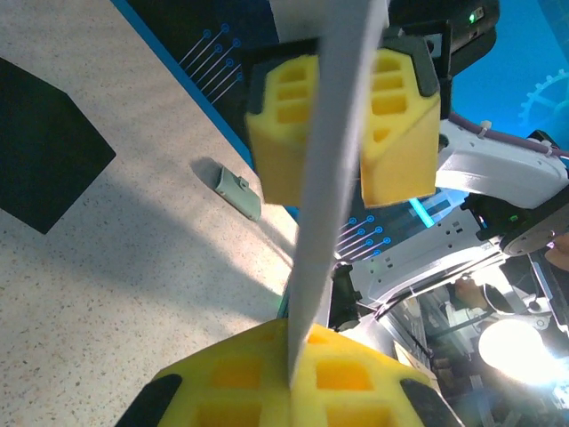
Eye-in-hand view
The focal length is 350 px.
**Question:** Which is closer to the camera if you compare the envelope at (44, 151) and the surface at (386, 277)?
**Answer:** The envelope at (44, 151).

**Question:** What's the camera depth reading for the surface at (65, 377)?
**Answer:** 12.1 inches.

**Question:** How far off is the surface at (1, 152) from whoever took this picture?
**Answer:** 14.3 inches.

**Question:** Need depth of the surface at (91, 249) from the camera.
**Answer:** 15.3 inches.

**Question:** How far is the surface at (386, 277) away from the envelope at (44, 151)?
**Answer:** 18.6 inches.

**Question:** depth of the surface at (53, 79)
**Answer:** 18.4 inches.

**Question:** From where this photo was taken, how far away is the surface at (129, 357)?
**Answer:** 14.2 inches.

